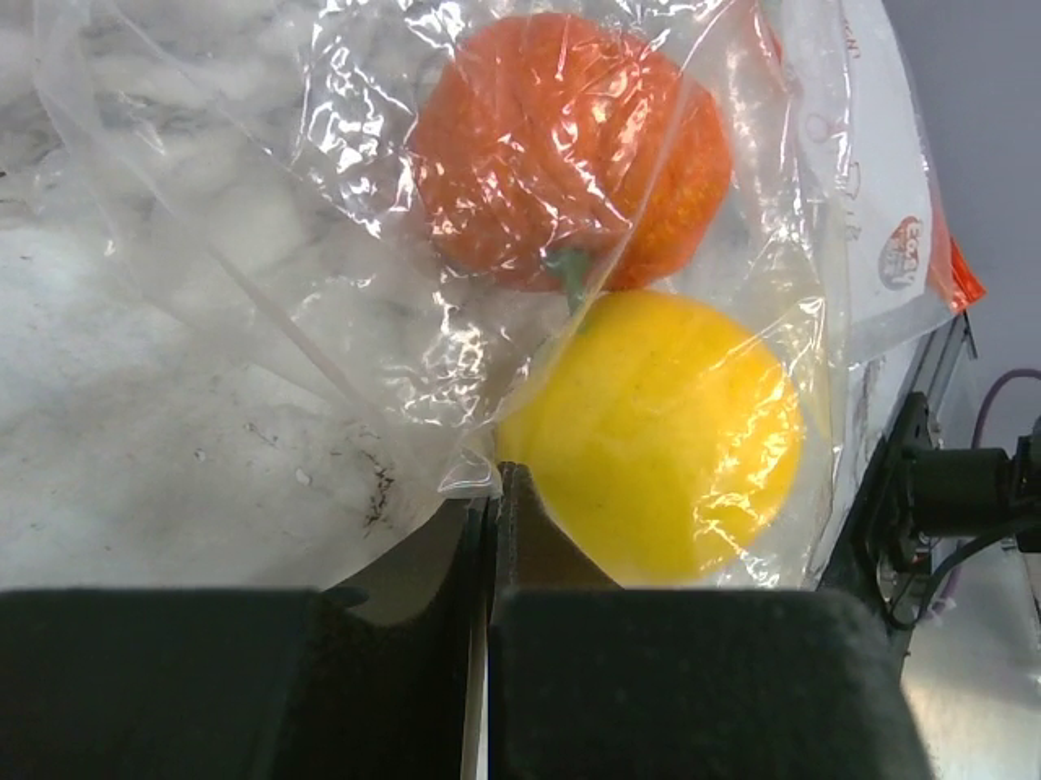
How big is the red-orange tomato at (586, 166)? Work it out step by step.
Actual size ≈ 8.2 cm
Edge pixels: (424, 108), (715, 212)
Size in pixels = √((715 − 424)² + (212 − 108)²) = 309 px
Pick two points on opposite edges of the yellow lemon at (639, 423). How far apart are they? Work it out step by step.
Actual size ≈ 6.7 cm
Edge pixels: (558, 361), (769, 522)
Size in pixels = √((769 − 558)² + (522 − 361)²) = 265 px
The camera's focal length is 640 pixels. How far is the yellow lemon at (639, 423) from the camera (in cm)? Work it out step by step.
Depth = focal length × actual size / size in pixels = 640 × 6.7 / 265 = 16.2 cm
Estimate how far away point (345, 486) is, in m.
0.159
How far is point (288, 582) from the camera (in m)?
0.146
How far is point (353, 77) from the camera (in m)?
0.169
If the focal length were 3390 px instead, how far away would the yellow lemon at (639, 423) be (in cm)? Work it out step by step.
Depth = focal length × actual size / size in pixels = 3390 × 6.7 / 265 = 85.7 cm
